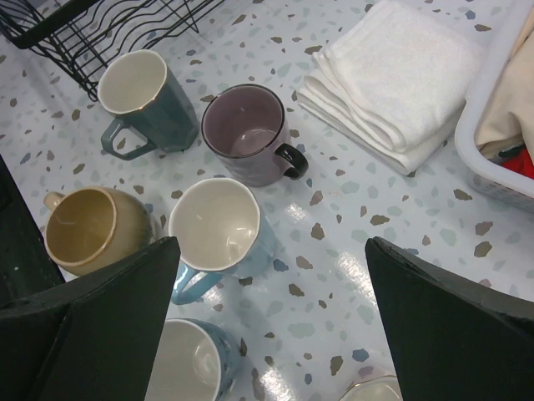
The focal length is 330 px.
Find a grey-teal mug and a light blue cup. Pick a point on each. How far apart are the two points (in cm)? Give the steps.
Grey-teal mug: pixel (139, 91), depth ≈ 38.2 cm
Light blue cup: pixel (221, 229), depth ≈ 34.6 cm
Difference in the image plane ≈ 18.8 cm
Depth difference = 38.2 − 34.6 = 3.6 cm
Total distance = √(difference in the image plane² + depth difference²) = √(18.8² + 3.6²) = 19.1 cm
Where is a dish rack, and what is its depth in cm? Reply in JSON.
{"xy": [82, 35], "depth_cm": 55.7}
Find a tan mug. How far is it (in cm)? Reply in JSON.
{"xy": [97, 225], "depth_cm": 38.6}
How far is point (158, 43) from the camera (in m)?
0.521
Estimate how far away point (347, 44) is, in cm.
41.7
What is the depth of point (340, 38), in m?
0.425
